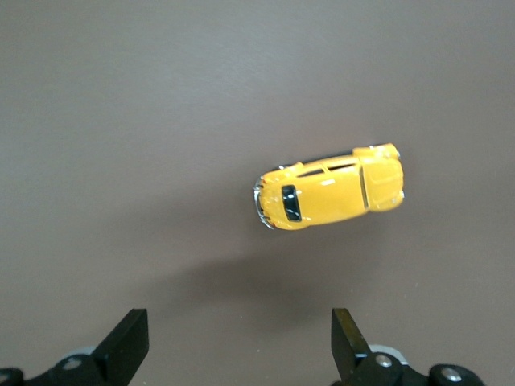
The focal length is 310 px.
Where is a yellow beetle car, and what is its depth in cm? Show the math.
Position in the image: (356, 182)
Opposite edges: (256, 204), (402, 172)
Span in pixels = √((402 - 256)² + (204 - 172)²) = 149 px
Real span ≈ 10.8 cm
Depth = focal length × real span / span in pixels = 310 × 10.8 / 149 = 22.5 cm
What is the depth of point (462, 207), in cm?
24.9
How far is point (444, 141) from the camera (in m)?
0.24
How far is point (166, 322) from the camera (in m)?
0.26
